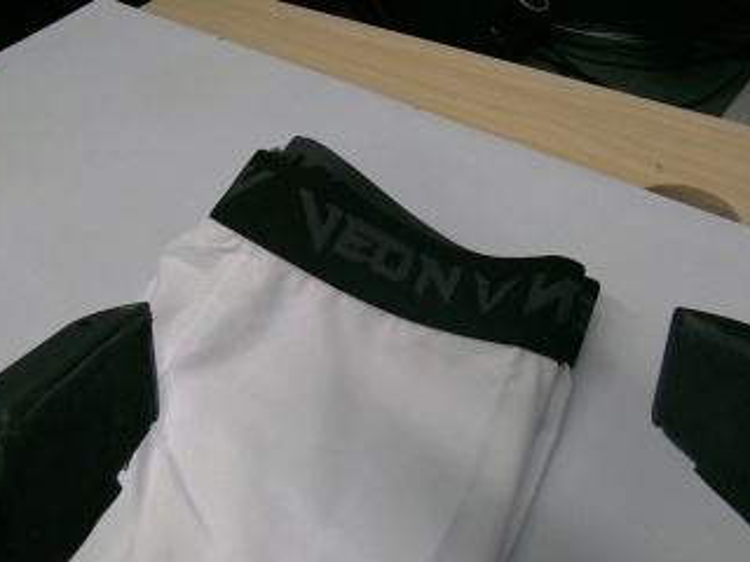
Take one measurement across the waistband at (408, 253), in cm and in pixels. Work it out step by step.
Physical span ≈ 14.7 cm
Edges: (239, 175), (584, 334)
Span in pixels = √((584 - 239)² + (334 - 175)²) = 380 px
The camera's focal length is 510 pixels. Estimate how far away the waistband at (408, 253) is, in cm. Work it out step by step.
Distance = focal length · physical span / span in pixels = 510 · 14.7 / 380 = 19.7 cm
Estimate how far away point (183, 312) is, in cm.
20.7
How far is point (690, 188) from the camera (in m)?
0.259
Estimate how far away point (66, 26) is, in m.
0.482
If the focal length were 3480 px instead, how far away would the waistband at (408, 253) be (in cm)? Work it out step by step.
Distance = focal length · physical span / span in pixels = 3480 · 14.7 / 380 = 134.6 cm
